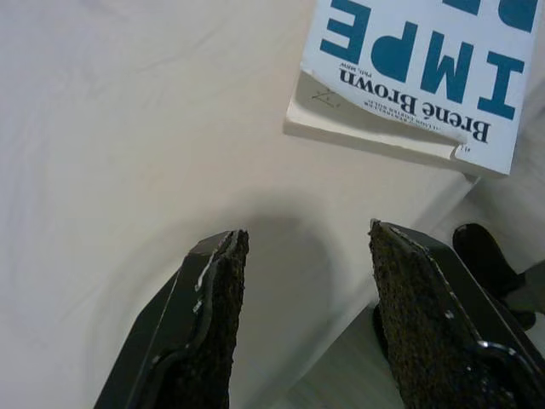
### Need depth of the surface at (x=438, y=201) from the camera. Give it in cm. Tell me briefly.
In camera coordinates, the surface at (x=438, y=201) has a depth of 20.7 centimetres.

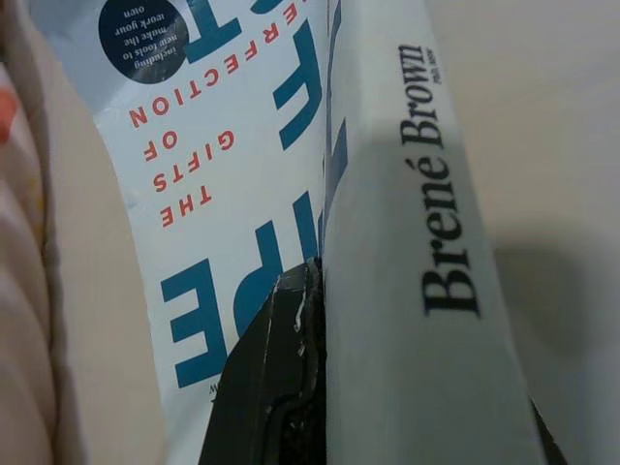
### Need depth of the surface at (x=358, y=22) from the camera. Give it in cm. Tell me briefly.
In camera coordinates, the surface at (x=358, y=22) has a depth of 7.6 centimetres.

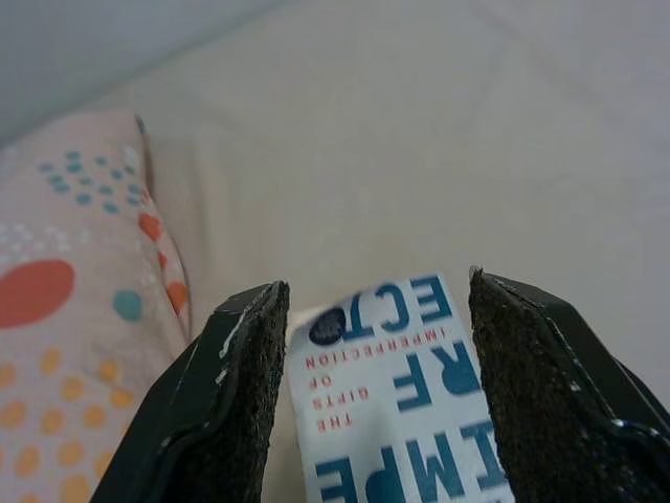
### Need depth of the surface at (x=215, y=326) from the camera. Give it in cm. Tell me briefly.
In camera coordinates, the surface at (x=215, y=326) has a depth of 7.7 centimetres.

